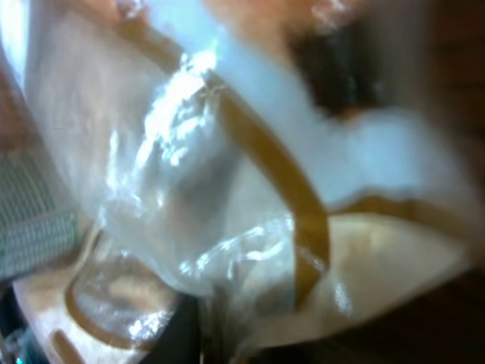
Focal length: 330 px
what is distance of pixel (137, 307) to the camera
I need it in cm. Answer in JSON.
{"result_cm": 11.5}
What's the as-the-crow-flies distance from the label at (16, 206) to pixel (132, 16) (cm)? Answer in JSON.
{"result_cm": 8.8}
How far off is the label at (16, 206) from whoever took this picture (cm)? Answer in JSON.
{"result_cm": 12.9}
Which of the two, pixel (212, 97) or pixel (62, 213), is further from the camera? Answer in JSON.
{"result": "pixel (62, 213)"}
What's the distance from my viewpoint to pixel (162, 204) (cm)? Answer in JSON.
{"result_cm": 10.3}
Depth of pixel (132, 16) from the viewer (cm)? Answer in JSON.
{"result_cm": 10.2}
